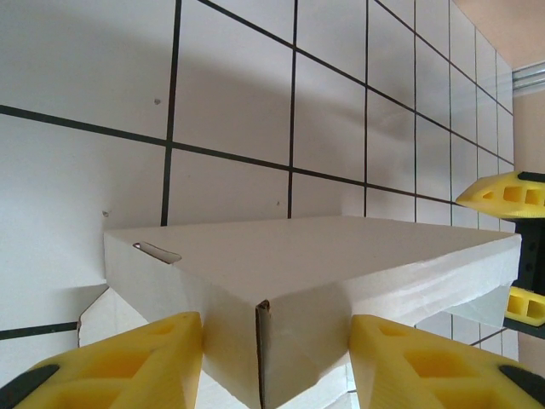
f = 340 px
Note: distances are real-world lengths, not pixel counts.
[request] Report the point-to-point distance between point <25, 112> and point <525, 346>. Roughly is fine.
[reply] 83 centimetres.
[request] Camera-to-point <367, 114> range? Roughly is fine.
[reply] 33 centimetres.
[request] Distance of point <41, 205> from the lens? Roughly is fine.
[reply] 16 centimetres.
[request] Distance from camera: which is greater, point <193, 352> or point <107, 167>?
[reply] Point <107, 167>.
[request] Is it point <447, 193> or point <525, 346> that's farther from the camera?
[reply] Point <525, 346>.
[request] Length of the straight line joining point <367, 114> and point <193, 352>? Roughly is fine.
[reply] 30 centimetres.
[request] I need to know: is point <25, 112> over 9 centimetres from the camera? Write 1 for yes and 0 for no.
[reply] 1
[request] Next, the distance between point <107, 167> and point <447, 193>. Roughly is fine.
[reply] 42 centimetres.
